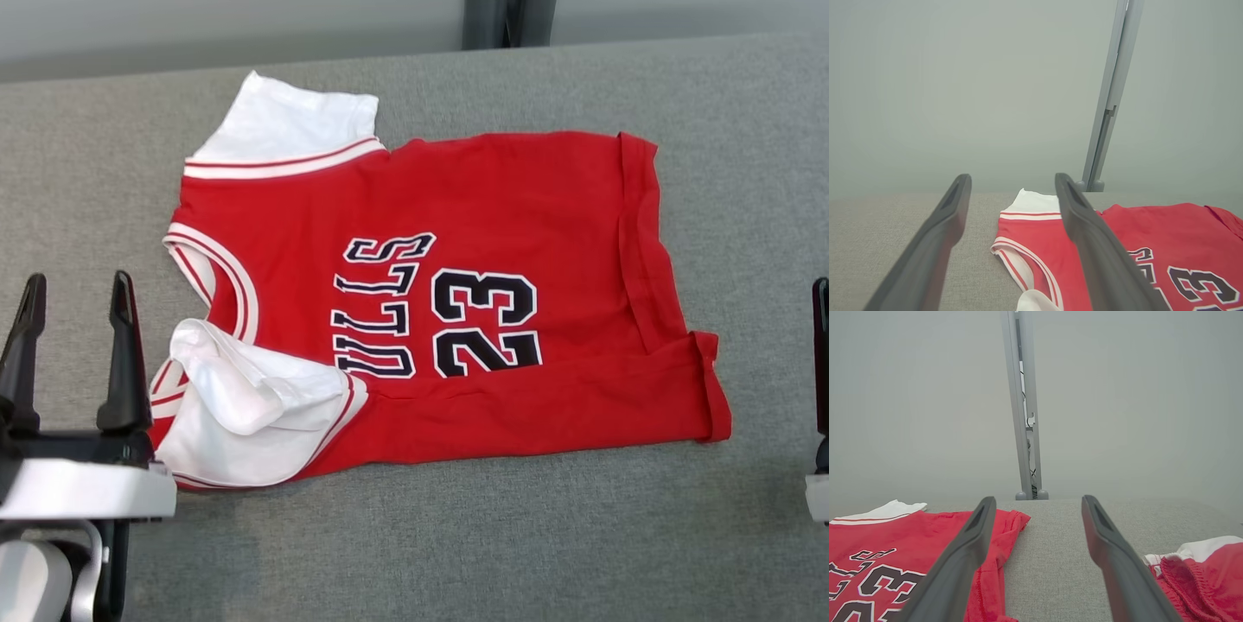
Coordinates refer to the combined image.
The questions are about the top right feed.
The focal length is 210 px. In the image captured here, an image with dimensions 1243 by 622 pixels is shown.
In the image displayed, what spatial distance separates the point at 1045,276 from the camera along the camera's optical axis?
0.750 feet

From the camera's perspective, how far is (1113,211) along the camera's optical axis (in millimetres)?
339

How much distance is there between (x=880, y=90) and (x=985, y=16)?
0.34m

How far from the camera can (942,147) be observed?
0.62 meters

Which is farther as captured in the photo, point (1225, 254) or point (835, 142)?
point (835, 142)

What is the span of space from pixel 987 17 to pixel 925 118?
317 millimetres

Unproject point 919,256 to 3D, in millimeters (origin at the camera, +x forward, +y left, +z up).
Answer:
(59, 35, -30)

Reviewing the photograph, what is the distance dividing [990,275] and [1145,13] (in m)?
0.74

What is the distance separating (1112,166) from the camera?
2.537 feet

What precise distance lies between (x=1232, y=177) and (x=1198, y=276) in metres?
0.86

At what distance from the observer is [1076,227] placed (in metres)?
0.08

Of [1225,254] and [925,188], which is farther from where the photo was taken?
[925,188]

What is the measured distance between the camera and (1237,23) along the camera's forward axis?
66.0 cm

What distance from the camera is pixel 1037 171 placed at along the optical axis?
71.7cm

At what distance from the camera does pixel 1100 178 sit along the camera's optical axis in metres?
0.79

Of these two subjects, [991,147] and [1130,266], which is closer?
[1130,266]

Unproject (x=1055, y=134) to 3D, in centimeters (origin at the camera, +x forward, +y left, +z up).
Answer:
(68.2, -6.0, 6.8)
